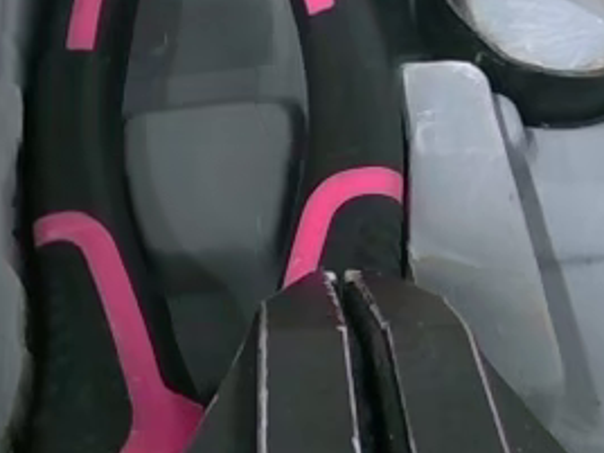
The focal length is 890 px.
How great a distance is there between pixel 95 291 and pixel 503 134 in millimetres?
66

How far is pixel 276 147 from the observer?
0.137m

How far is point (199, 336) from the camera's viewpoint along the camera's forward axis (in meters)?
0.122

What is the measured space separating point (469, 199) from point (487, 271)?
11mm

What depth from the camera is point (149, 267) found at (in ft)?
0.408

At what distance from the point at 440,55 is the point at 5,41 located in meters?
0.068

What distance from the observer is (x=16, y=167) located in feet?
0.410

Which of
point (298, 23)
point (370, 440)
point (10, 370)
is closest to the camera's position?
point (370, 440)

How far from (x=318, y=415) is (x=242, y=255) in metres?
0.065

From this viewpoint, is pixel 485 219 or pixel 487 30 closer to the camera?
pixel 485 219

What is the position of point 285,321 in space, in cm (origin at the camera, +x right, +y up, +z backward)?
(-0.2, -0.8, -7.8)

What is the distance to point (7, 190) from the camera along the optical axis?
12.2 centimetres

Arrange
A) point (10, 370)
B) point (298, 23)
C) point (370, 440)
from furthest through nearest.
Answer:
point (298, 23) > point (10, 370) > point (370, 440)

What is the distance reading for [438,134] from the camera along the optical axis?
0.132 m

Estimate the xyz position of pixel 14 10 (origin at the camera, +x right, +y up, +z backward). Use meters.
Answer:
(-0.045, 0.034, -0.137)

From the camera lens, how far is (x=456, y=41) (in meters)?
0.141

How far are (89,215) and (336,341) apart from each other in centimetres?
5.7

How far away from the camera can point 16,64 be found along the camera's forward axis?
0.133 metres

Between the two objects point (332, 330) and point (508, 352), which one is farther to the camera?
point (508, 352)

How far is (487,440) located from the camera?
6.4cm

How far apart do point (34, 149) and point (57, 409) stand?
3.9cm

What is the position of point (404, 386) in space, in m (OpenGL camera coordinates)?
(0.008, -0.012, -0.067)

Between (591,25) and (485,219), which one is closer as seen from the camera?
(485,219)
